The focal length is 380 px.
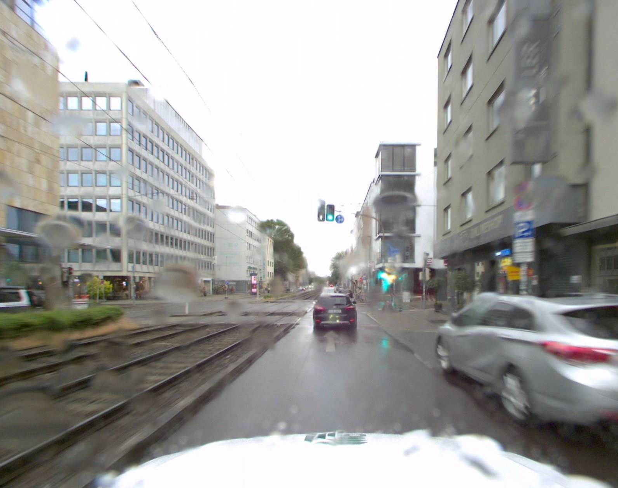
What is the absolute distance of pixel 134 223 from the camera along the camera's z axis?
54.0 m

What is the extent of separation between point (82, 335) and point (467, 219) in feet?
54.4

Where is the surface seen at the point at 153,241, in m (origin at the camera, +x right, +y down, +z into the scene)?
(-23.49, -0.07, 59.24)

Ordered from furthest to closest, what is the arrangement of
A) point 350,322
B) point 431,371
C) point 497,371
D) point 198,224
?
point 198,224
point 350,322
point 431,371
point 497,371

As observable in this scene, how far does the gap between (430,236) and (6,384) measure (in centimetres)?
3900

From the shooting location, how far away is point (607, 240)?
8817mm

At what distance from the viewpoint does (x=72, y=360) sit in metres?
8.66

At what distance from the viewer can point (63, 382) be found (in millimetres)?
6766

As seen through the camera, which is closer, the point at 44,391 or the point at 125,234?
the point at 44,391

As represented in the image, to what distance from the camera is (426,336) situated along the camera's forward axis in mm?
11956

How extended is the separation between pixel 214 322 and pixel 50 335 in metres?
7.42

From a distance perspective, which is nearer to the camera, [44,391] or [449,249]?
[44,391]

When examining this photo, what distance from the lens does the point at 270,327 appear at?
17.0 metres

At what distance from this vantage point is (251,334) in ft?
49.6

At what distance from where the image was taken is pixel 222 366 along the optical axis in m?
7.25

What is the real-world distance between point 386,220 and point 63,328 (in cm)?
3814

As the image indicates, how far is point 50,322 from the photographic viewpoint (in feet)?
39.4

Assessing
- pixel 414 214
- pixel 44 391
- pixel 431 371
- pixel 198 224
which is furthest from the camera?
pixel 198 224

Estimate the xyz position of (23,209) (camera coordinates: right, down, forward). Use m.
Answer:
(-18.77, -2.08, 26.53)

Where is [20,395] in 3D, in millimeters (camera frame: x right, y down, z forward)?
(-4541, 2392, 5993)

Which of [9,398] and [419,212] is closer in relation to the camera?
[9,398]

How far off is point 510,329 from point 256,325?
47.8ft

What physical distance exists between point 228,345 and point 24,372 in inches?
212
